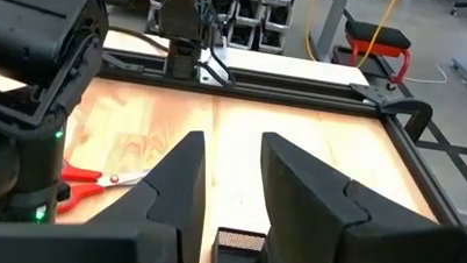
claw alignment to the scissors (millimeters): 156 to the left and 207 down
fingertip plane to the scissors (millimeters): 288
